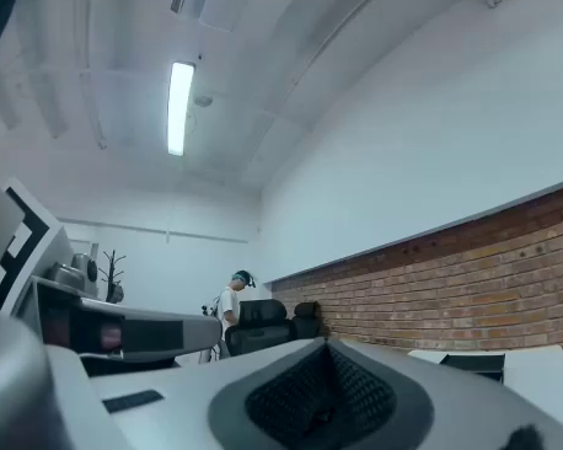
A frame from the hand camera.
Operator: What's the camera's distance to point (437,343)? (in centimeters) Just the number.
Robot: 65.9
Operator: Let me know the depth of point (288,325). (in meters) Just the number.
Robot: 1.209
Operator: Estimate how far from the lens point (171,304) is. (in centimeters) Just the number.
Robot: 239.1
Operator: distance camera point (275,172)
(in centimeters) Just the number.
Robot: 309.8
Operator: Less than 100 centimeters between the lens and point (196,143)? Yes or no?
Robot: no
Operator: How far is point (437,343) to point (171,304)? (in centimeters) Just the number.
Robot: 299.6
